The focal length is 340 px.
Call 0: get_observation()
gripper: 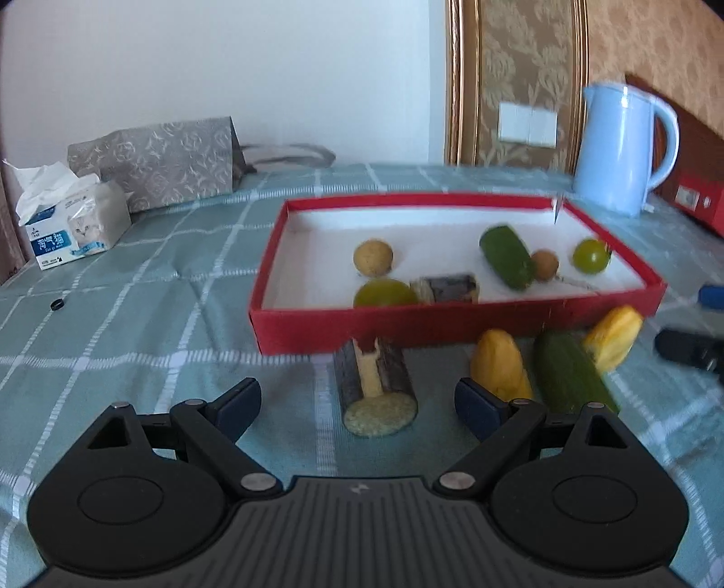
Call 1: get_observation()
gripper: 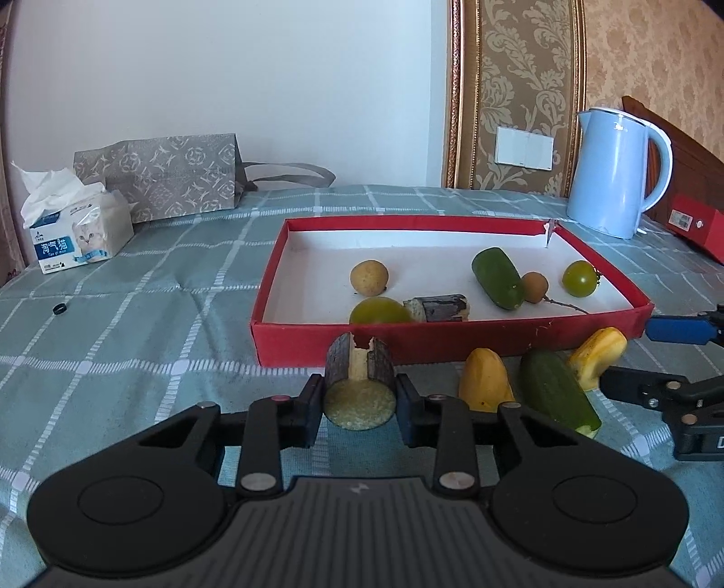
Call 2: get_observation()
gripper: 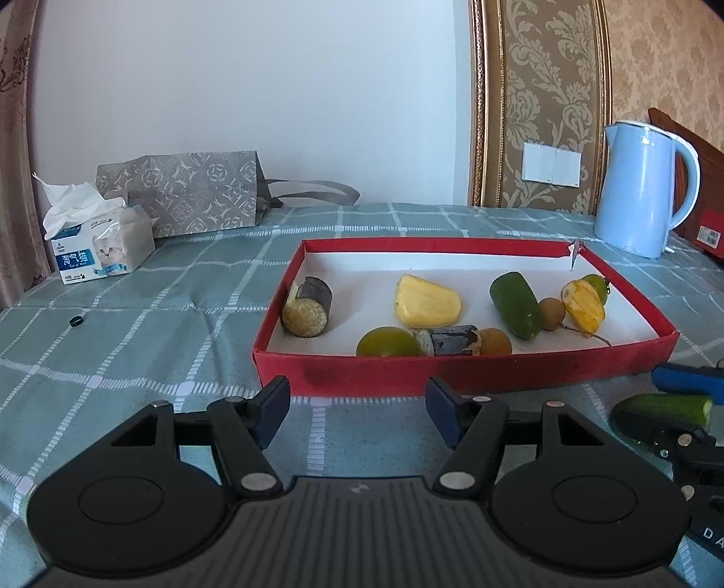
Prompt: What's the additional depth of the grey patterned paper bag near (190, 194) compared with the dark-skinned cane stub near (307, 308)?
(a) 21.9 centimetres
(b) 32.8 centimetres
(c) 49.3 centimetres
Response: a

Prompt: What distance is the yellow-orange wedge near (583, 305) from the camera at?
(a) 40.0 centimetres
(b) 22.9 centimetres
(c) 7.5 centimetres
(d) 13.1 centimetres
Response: b

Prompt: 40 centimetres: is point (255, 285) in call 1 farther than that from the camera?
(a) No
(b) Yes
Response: a

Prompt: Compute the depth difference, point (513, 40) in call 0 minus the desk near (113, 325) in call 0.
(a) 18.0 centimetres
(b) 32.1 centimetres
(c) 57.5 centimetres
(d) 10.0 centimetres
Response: b

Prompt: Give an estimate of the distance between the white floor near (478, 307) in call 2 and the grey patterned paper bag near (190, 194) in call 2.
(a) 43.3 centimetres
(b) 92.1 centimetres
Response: a

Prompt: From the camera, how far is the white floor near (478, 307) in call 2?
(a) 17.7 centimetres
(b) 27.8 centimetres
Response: b

